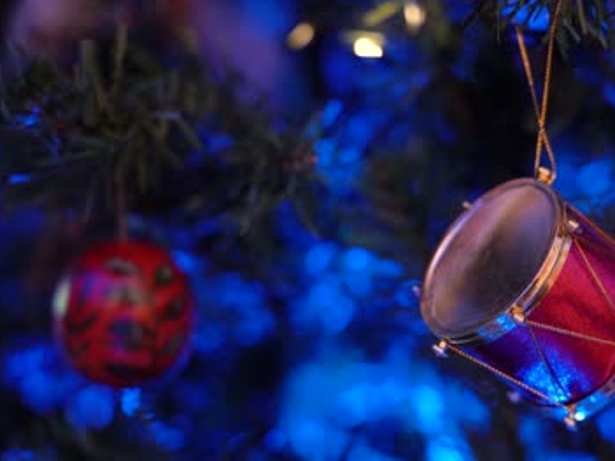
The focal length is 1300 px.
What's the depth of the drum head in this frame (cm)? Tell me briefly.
I'd say 36.6 centimeters.
